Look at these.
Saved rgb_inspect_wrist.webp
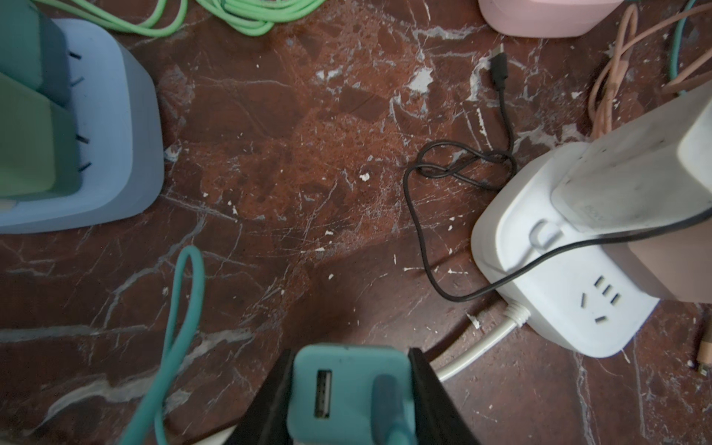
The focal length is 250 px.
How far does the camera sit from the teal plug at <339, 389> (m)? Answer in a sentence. The distance from the camera to the teal plug at <339, 389> is 0.076 meters.
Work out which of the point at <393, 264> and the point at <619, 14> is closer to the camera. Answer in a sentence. Of the point at <393, 264> and the point at <619, 14>, the one in front from the camera's view is the point at <393, 264>.
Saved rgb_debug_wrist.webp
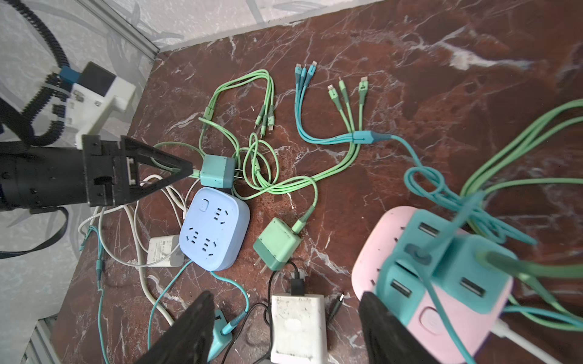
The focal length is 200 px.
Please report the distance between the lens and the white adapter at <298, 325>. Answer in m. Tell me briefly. The depth of the white adapter at <298, 325> is 0.204 meters.
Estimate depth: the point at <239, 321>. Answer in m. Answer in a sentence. The camera is separated from the point at <239, 321> by 0.260 meters.
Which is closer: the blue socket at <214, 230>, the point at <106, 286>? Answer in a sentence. Of the blue socket at <214, 230> and the point at <106, 286>, the lower depth value goes to the blue socket at <214, 230>.
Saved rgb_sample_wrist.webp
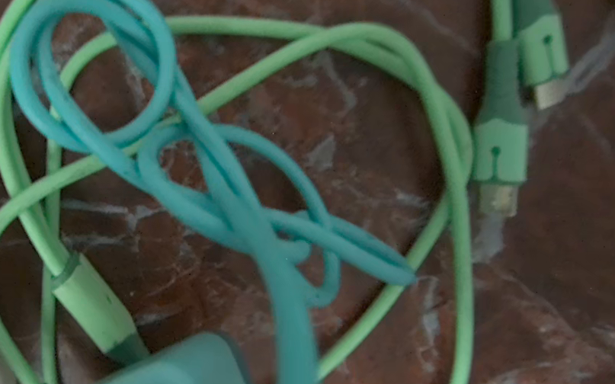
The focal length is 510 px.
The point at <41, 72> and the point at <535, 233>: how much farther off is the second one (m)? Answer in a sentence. The range offset of the point at <535, 233> beyond the point at <41, 72> is 0.067 meters.
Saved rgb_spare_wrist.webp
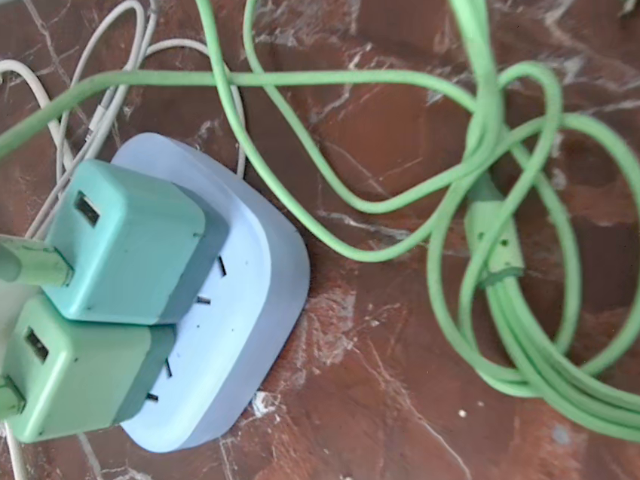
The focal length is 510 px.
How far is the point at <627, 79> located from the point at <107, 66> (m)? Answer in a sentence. The segment joining the point at <627, 79> and the point at <107, 66> has a length of 0.238 meters.
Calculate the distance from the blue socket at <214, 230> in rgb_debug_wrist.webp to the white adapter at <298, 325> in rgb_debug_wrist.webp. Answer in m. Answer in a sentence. Measured in 3D, the distance from the blue socket at <214, 230> in rgb_debug_wrist.webp to the white adapter at <298, 325> in rgb_debug_wrist.webp is 0.153 meters.
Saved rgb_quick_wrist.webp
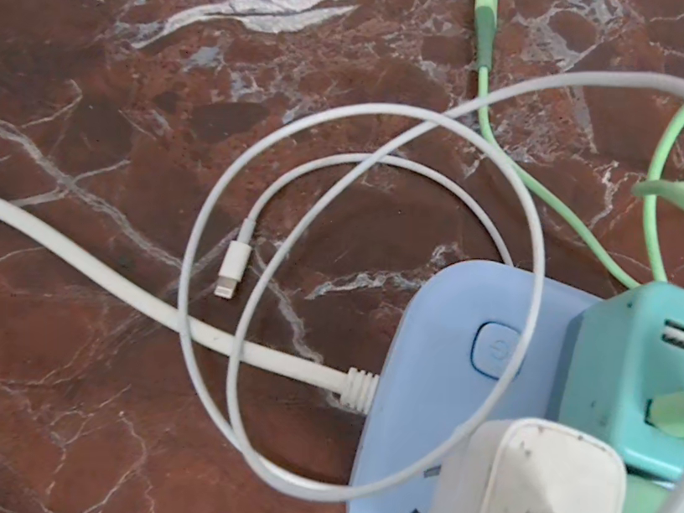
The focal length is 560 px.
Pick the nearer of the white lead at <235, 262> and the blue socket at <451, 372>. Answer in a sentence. From the camera's viewpoint, the closer of the white lead at <235, 262> and the blue socket at <451, 372> is the blue socket.
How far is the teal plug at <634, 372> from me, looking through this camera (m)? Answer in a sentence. Seen from the camera, the teal plug at <634, 372> lies at a depth of 0.116 meters.
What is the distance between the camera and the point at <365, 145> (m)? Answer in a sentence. From the viewpoint of this photo, the point at <365, 145> is 0.221 meters away.
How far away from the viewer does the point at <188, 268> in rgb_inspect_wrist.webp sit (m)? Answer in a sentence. Along the camera's viewing axis, the point at <188, 268> in rgb_inspect_wrist.webp is 0.151 meters out.
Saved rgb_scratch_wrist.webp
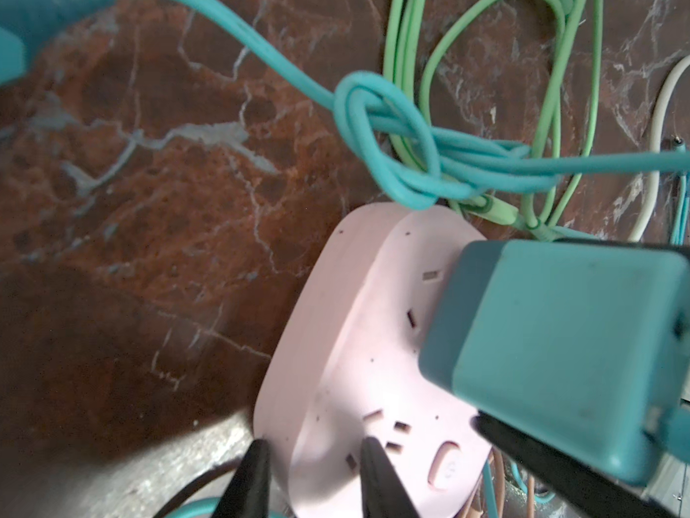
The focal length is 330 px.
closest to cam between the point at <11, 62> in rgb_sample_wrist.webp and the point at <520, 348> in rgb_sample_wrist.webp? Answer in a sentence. Between the point at <11, 62> in rgb_sample_wrist.webp and the point at <520, 348> in rgb_sample_wrist.webp, the one more in the foreground is the point at <11, 62> in rgb_sample_wrist.webp.
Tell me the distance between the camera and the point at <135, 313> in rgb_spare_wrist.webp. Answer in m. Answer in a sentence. The distance from the camera to the point at <135, 313> in rgb_spare_wrist.webp comes out to 0.157 meters.
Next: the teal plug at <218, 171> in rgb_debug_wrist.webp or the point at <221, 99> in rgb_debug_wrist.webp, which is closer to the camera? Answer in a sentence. Comparing how far the teal plug at <218, 171> in rgb_debug_wrist.webp and the point at <221, 99> in rgb_debug_wrist.webp are from the camera, the nearer is the teal plug at <218, 171> in rgb_debug_wrist.webp.
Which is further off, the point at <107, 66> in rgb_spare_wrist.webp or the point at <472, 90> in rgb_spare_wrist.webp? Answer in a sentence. Seen from the camera, of the point at <107, 66> in rgb_spare_wrist.webp and the point at <472, 90> in rgb_spare_wrist.webp the further one is the point at <107, 66> in rgb_spare_wrist.webp.
